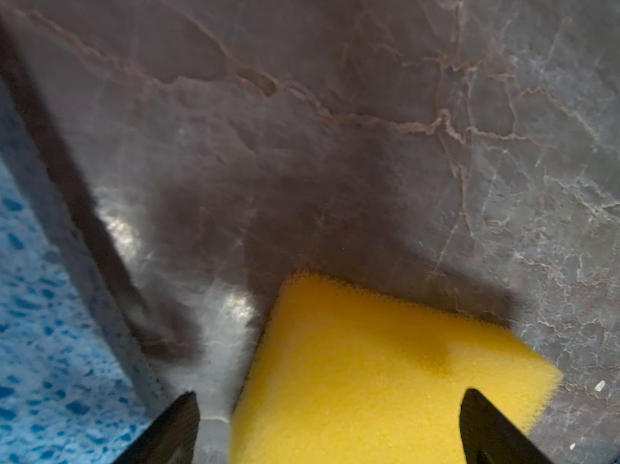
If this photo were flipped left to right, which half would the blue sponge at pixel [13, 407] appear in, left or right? right
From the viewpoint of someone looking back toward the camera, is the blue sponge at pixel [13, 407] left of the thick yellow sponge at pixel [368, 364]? no
